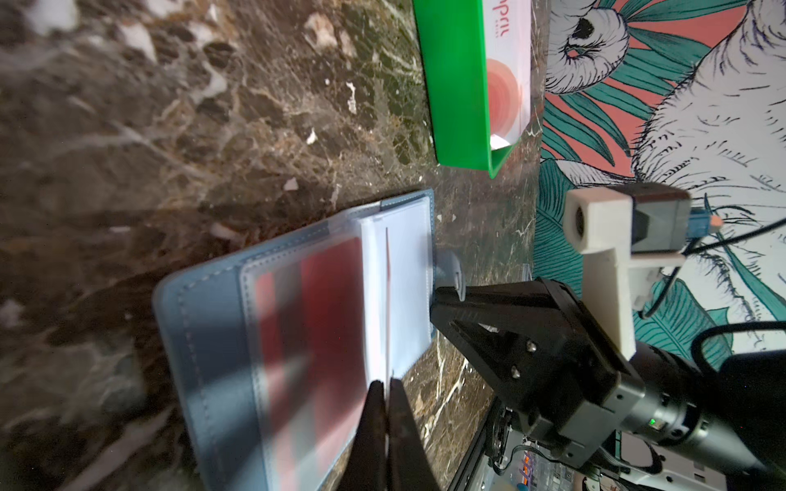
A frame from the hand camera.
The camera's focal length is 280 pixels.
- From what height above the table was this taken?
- About 3.5 inches
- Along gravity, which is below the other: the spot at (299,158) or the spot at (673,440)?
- The spot at (299,158)
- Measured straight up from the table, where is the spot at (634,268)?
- About 4.4 inches
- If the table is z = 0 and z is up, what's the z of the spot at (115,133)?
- About 0.0 inches
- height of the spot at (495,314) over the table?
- About 2.0 inches
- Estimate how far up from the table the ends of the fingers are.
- About 1.5 inches
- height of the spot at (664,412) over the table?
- About 5.1 inches
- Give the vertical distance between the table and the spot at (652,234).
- About 4.5 inches
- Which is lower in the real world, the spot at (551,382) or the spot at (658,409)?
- The spot at (551,382)
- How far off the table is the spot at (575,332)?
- About 3.5 inches
